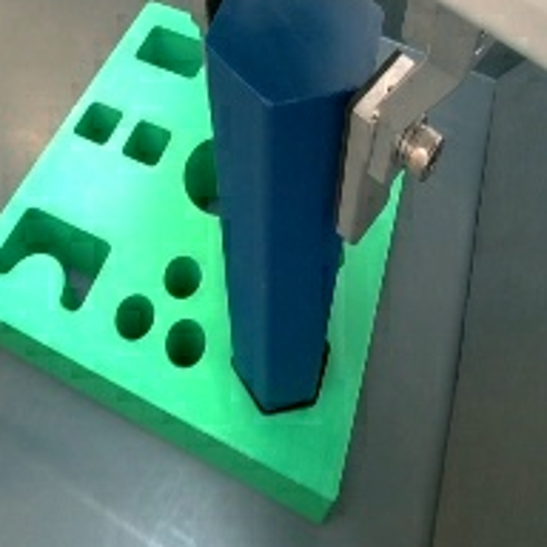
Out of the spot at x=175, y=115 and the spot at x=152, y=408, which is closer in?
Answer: spot at x=152, y=408
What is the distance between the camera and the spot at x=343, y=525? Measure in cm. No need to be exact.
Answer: 26
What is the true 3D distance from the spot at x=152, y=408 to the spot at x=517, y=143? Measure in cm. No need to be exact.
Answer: 31
